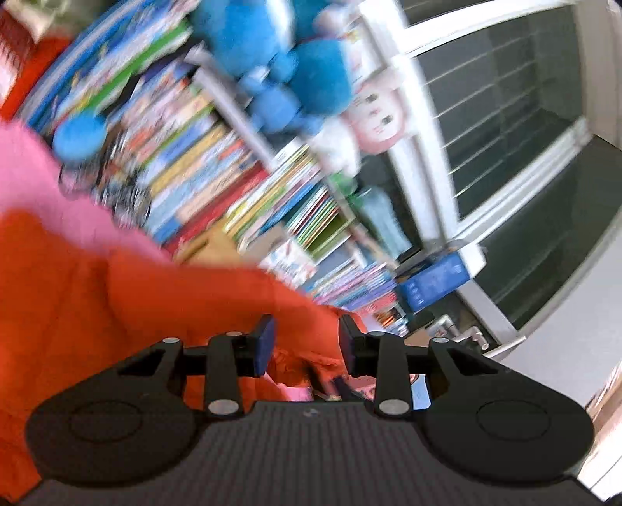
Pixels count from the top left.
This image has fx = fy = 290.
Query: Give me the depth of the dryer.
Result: not in frame
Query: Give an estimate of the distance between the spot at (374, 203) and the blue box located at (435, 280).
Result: 11.3 in
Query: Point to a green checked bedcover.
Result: no green checked bedcover visible
